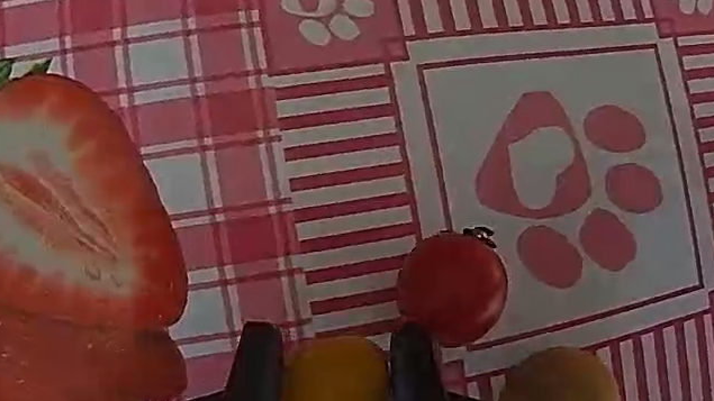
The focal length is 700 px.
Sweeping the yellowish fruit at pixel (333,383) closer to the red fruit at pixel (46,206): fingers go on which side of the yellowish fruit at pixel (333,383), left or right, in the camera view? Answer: right
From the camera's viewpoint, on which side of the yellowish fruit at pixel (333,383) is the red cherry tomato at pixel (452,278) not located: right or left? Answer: left
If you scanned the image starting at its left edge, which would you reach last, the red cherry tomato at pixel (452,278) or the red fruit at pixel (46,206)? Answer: the red cherry tomato
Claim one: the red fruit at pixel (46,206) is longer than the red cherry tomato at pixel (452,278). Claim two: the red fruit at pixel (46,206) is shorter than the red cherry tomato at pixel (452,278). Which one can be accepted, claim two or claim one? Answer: claim one
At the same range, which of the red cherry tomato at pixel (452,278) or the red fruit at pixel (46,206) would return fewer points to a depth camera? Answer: the red cherry tomato
